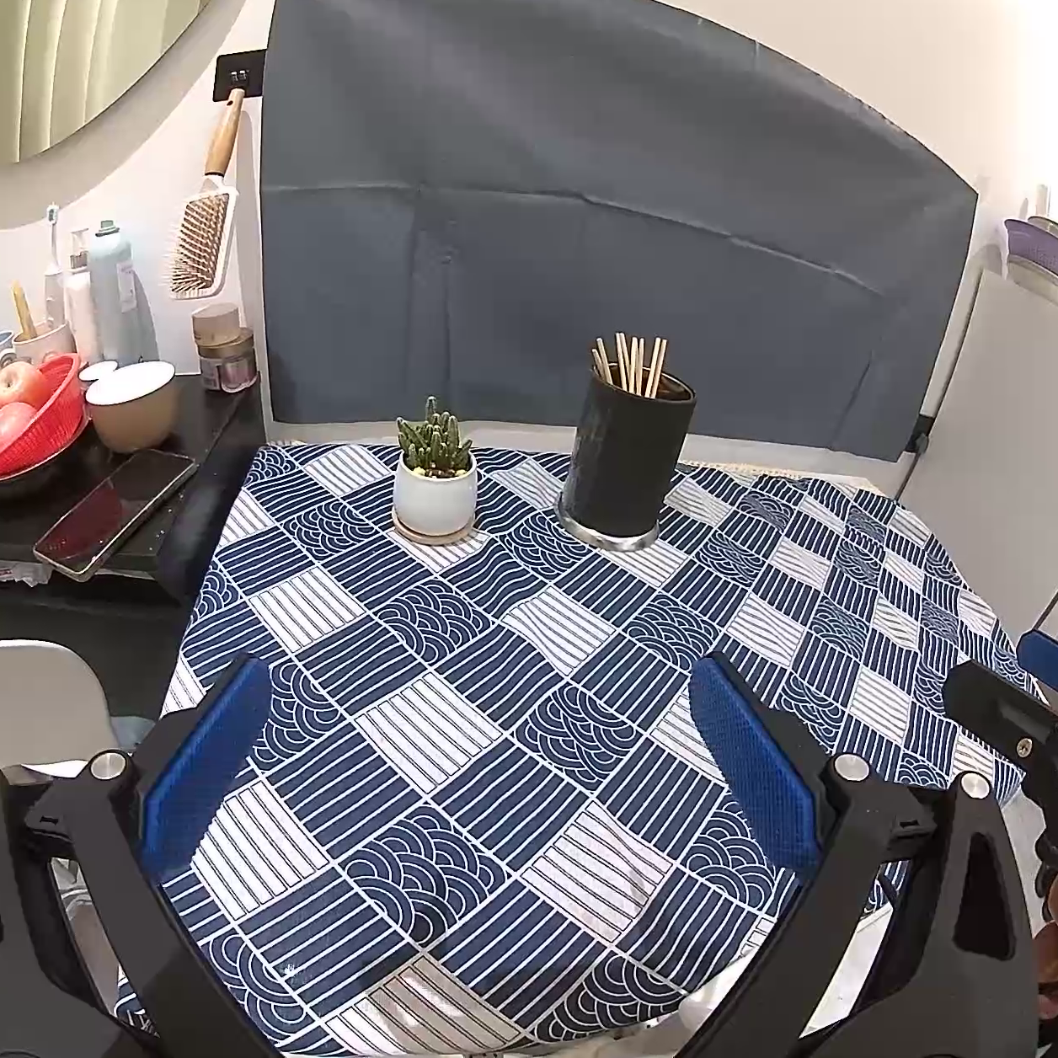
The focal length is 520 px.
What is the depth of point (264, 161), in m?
0.45
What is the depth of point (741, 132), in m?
0.47
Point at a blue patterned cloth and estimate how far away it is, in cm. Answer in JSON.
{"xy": [563, 680], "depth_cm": 37.6}
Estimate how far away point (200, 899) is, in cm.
20.4
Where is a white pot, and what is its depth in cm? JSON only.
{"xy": [436, 489], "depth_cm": 45.0}
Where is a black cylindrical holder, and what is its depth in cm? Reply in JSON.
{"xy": [623, 462], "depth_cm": 46.4}
